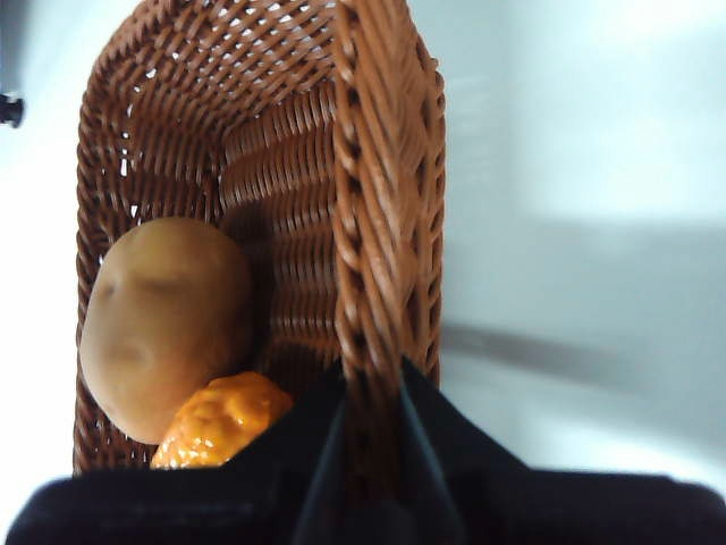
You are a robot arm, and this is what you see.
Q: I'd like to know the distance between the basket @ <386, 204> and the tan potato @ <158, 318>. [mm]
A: 117 mm.
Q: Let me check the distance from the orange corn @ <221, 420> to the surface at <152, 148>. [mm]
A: 143 mm.
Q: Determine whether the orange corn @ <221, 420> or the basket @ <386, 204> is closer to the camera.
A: The basket.
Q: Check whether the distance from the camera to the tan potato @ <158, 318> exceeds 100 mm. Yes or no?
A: Yes.
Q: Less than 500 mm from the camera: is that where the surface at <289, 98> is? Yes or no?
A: Yes.
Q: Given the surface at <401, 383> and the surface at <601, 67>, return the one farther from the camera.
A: The surface at <601, 67>.
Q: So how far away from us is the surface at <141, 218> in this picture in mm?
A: 245 mm.
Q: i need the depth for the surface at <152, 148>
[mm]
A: 248 mm.
